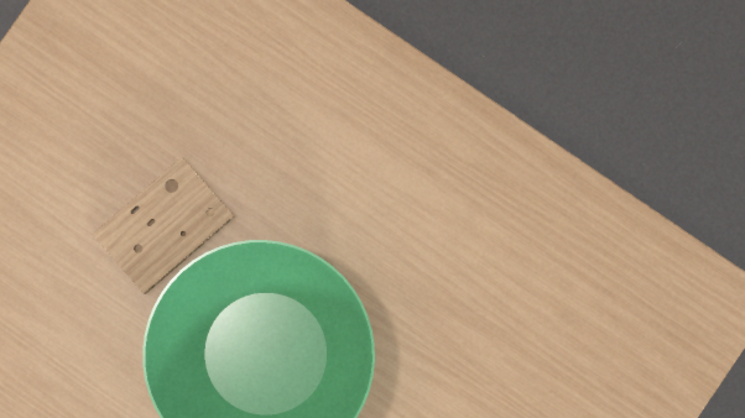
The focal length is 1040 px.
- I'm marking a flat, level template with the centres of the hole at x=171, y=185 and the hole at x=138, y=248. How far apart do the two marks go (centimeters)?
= 7
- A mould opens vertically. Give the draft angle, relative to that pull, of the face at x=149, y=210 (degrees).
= 90
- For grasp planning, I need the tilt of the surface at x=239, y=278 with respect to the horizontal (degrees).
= 51
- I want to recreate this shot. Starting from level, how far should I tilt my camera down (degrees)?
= 83
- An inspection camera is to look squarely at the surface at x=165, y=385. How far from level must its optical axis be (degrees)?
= 24
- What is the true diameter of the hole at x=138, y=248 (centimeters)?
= 1
